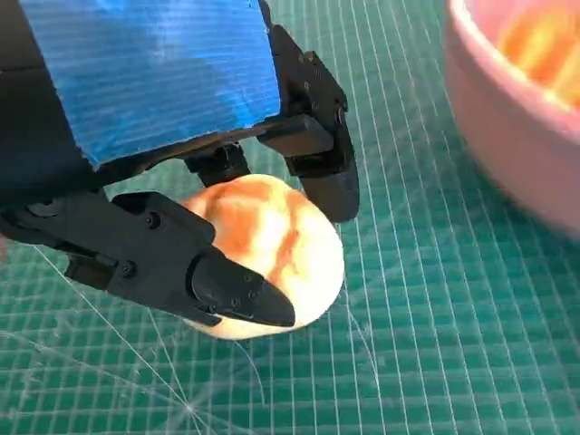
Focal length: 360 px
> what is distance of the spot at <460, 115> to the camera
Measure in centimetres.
about 16.6 cm
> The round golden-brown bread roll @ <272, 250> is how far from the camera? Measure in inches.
about 5.2 in
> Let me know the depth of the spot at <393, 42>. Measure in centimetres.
about 26.7 cm
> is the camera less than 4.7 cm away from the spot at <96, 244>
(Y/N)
N
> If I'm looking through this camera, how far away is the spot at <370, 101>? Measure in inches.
about 9.5 in
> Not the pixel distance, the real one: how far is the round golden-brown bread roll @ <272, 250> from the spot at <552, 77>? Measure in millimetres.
about 150 mm
